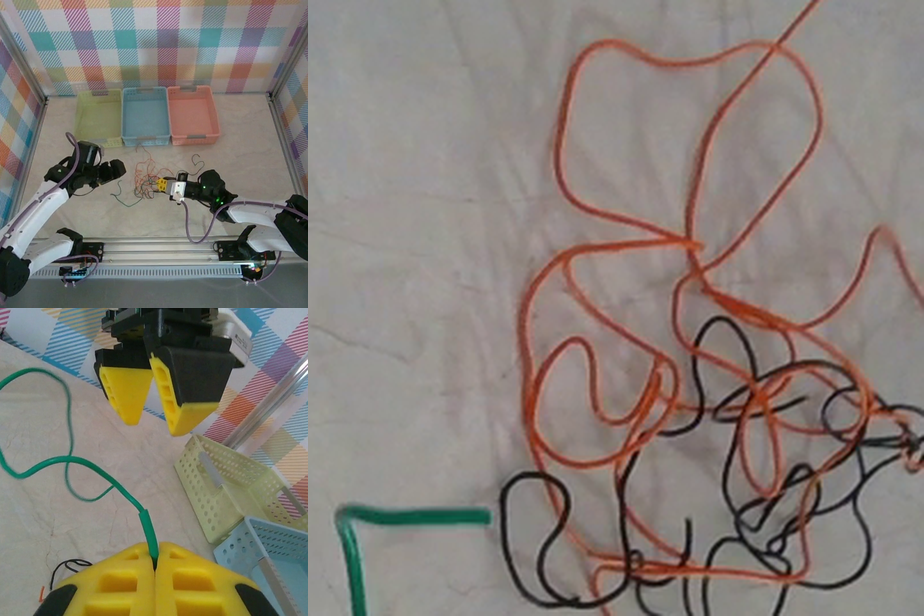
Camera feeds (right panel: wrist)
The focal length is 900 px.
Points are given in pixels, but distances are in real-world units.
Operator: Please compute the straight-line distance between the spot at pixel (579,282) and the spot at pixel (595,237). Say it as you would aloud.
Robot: fourteen millimetres
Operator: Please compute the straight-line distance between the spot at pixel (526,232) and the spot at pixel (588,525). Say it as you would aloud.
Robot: eighty-five millimetres
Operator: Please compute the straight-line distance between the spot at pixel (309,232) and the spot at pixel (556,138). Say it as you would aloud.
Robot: seventy-two millimetres
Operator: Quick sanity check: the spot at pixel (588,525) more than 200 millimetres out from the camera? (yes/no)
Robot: yes
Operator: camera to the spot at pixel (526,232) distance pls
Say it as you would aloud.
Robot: two hundred forty-four millimetres
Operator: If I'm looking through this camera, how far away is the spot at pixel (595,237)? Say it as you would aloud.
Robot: two hundred fifty-five millimetres
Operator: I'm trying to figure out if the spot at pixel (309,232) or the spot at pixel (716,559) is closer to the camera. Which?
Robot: the spot at pixel (309,232)
